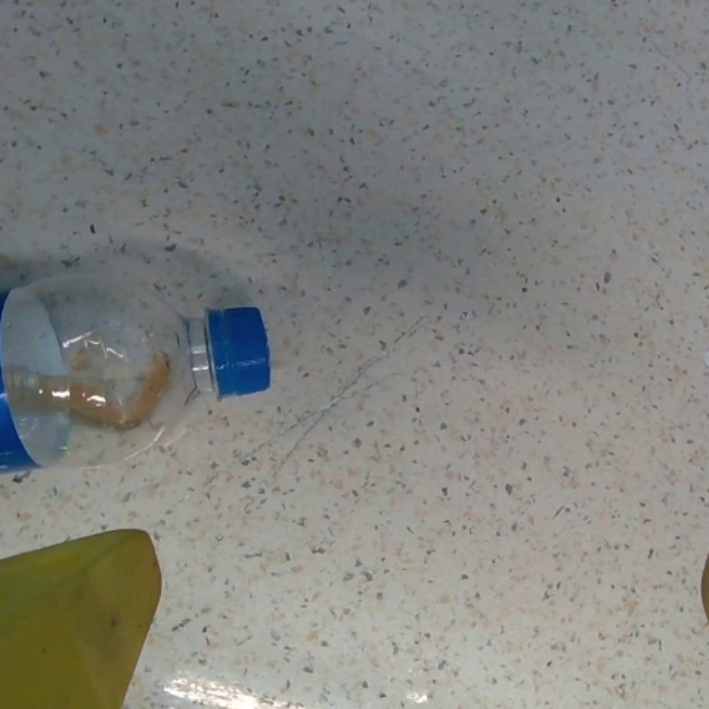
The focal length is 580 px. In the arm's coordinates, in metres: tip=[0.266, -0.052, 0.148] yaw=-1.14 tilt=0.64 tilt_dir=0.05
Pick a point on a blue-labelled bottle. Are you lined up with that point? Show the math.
Blue-labelled bottle: at (80, 377)
Spot straight below the gripper: (338, 479)
Gap right in the image ≈ -0.081 m
Gap up in the image ≈ 0.035 m
Image right, in the arm's axes = (cos(yaw), sin(yaw)) = (cos(-1.14), sin(-1.14)) = (0.418, -0.909)
Image up, in the arm's axes = (-sin(yaw), cos(yaw)) = (0.909, 0.418)
Move = gap right × image right + gap up × image up = -0.081 × (0.418, -0.909) + 0.035 × (0.909, 0.418) = (-0.002, 0.088) m
Target = tip + move = (0.266, -0.052) + (-0.002, 0.088) = (0.264, 0.036) m
Length of the move = √((-0.002)² + 0.088²) = 0.088 m
Lined up (within 0.02 m)? 0.088 ≥ 0.02, so no
